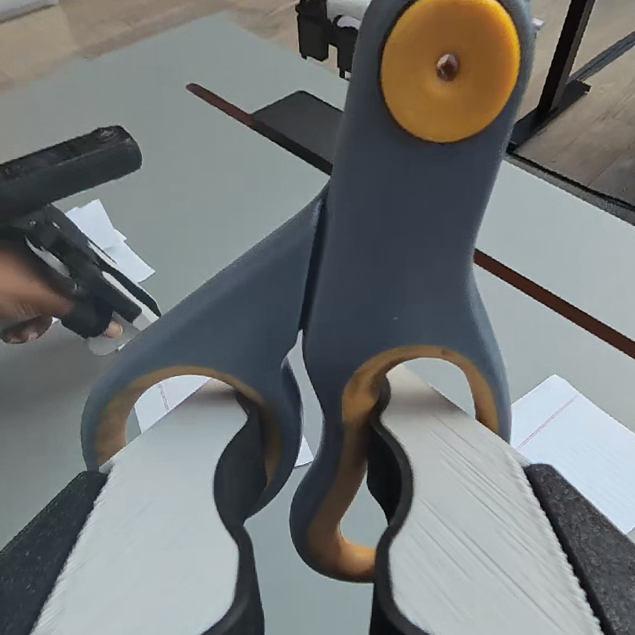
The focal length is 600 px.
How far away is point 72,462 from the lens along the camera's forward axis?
47.8cm

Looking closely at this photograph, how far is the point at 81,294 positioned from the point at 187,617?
446 mm

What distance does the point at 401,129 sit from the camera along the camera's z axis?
83 millimetres

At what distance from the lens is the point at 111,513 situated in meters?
0.083

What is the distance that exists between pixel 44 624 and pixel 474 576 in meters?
0.053

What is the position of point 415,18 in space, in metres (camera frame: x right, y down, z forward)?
(0.012, -0.034, 0.077)

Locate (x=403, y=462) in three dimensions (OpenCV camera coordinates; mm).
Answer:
(14, 25, 95)

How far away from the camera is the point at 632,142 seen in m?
2.249

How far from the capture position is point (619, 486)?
46.0 cm

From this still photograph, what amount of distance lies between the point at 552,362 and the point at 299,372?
235mm

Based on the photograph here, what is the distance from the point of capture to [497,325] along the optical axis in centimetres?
58.4

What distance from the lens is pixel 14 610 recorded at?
0.067m

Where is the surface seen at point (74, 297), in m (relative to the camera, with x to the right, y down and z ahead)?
(-0.188, -0.009, 0.475)

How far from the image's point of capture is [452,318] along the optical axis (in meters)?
0.096

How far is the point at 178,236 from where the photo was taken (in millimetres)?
674
